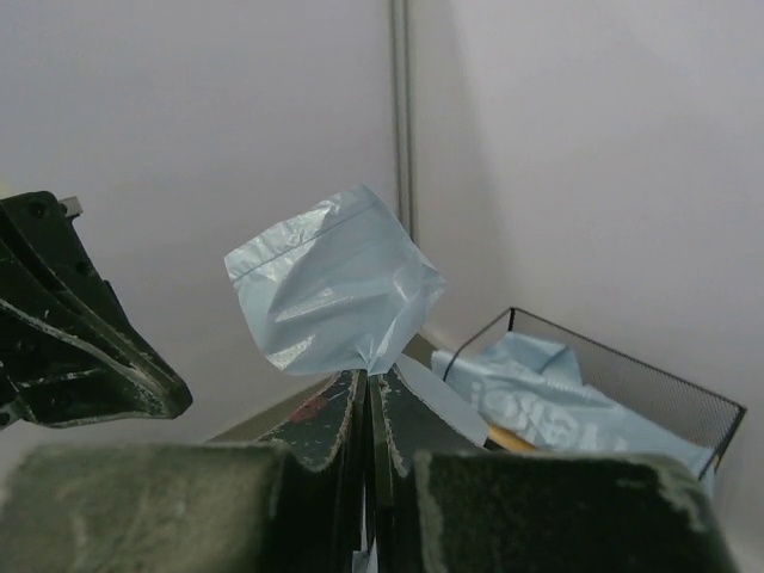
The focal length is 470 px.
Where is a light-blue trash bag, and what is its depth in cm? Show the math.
Location: (336, 287)
Edge pixels: (256, 344), (414, 245)
Size in the image = sqrt((414 - 256)^2 + (344 - 245)^2) = 186 px
True size: about 4.7 cm
Distance = focal length * true size / size in the image = 470 * 4.7 / 186 = 11.9 cm
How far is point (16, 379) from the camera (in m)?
0.200
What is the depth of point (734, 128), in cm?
46.0
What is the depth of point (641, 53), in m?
0.502
